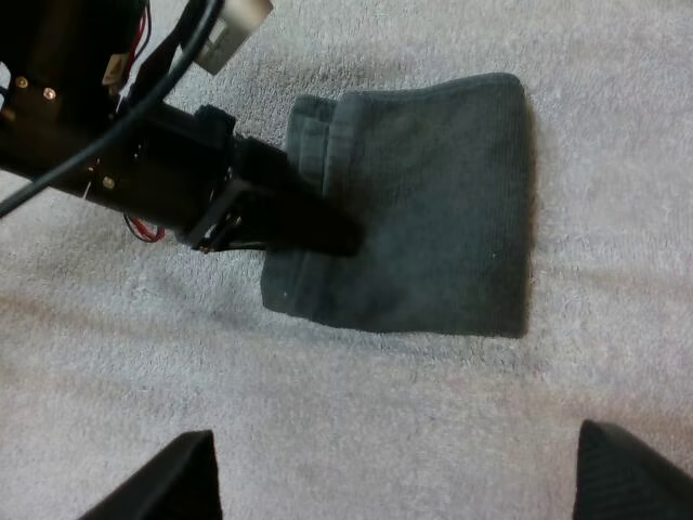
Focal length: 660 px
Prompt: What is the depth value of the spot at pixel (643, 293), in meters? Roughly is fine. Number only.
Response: 0.33

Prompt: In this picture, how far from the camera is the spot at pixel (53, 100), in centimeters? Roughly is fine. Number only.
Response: 26

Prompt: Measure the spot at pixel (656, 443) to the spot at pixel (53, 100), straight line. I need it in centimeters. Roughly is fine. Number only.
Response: 30

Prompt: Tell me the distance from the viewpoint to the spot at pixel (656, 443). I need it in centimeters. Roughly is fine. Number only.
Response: 31

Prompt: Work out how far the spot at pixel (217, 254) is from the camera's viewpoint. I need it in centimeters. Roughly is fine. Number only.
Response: 41

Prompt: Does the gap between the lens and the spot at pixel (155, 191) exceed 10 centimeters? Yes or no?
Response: yes

